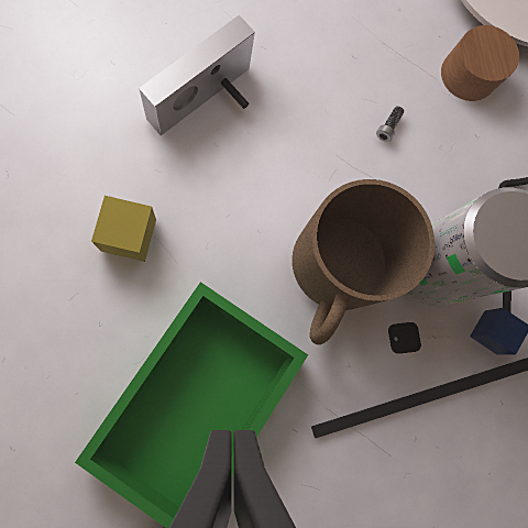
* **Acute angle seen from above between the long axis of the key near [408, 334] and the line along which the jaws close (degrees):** 7
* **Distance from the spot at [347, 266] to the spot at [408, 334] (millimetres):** 77
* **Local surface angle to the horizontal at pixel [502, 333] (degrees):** 0
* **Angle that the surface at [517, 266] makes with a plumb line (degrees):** 90
